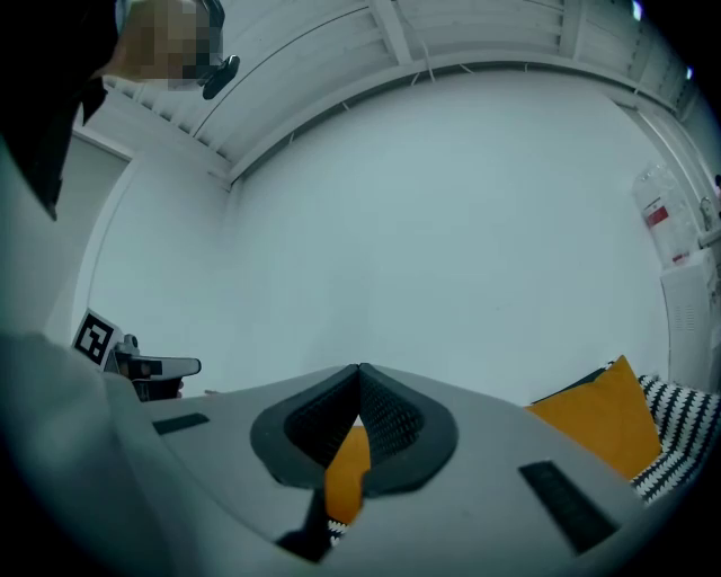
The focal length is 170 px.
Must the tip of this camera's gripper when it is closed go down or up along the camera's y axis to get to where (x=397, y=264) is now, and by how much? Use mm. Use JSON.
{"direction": "up", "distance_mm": 138}

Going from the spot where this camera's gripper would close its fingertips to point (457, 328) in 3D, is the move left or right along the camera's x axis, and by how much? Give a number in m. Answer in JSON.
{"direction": "right", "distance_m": 0.331}

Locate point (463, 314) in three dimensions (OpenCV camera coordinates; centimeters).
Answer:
(34.6, 10.0, 53.5)

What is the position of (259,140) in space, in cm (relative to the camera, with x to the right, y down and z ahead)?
(-103.1, -145.7, 125.0)

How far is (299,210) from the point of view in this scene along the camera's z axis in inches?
37.81

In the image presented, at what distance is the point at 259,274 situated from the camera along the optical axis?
96.7cm

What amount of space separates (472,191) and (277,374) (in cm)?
126.3

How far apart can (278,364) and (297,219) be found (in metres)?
0.818

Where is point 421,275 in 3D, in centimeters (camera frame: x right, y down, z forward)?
(22.1, -3.8, 61.9)

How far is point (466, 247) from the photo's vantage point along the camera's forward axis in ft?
1.888

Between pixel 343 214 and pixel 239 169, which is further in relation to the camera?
pixel 239 169

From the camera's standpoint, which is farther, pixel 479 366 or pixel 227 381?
pixel 227 381

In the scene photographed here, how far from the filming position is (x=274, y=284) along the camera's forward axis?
89.7 cm

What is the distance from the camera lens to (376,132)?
2.900ft

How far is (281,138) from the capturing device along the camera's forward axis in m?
1.158

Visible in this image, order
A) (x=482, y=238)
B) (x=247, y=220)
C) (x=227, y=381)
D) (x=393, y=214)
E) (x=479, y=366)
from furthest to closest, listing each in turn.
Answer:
(x=247, y=220), (x=227, y=381), (x=393, y=214), (x=482, y=238), (x=479, y=366)

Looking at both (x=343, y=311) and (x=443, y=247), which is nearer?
(x=443, y=247)

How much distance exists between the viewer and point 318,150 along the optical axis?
1.052 m

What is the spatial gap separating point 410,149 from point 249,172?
168.0 cm

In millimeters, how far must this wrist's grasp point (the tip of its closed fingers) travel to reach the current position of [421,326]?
529

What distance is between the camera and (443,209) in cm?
63.8

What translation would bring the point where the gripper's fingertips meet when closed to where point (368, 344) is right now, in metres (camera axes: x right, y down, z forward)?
(0.031, 0.172, 0.531)

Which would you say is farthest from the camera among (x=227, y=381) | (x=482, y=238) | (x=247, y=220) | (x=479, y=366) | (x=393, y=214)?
(x=247, y=220)

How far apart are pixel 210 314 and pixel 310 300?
912mm

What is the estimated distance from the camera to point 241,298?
3.255 feet

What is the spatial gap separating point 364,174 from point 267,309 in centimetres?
91.5

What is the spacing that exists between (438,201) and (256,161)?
1.812 metres
